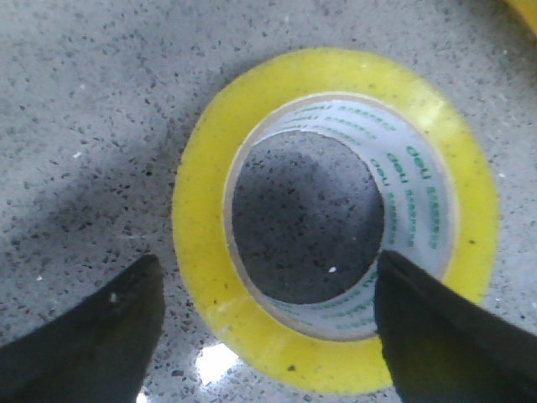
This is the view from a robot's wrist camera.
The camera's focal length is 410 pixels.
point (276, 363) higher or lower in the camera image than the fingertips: lower
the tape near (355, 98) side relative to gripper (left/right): right
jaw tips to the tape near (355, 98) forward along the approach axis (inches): 1.7
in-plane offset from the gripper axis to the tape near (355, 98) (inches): right by 1.2, up by 2.0
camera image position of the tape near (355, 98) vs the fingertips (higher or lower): higher
